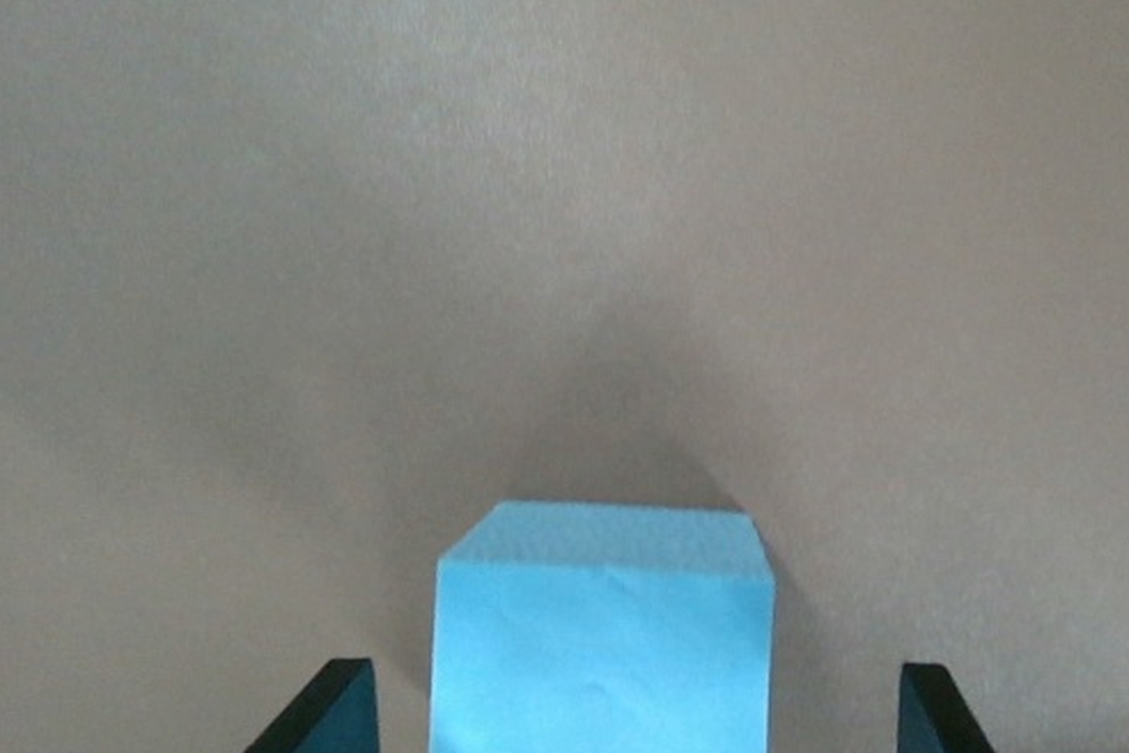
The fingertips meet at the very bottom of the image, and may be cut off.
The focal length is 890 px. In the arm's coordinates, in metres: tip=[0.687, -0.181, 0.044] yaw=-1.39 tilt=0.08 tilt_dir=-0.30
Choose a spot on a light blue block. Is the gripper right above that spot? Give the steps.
Light blue block: pixel (602, 650)
Where the gripper would land: (637, 720)
Error right in the image: about -0.005 m
Error up in the image: about 0.015 m
Image right, in the arm's axes = (cos(yaw), sin(yaw)) = (cos(-1.39), sin(-1.39)) = (0.180, -0.984)
Image up, in the arm's axes = (-sin(yaw), cos(yaw)) = (0.984, 0.180)
Move = error right * image right + error up * image up = -0.005 * (0.180, -0.984) + 0.015 * (0.984, 0.180) = (0.014, 0.008) m
New position = tip + move = (0.687, -0.181) + (0.014, 0.008) = (0.701, -0.173) m
Length of the move = sqrt(0.014^2 + 0.008^2) = 0.016 m
Lined up (within 0.02 m)? 0.016 < 0.02, so yes
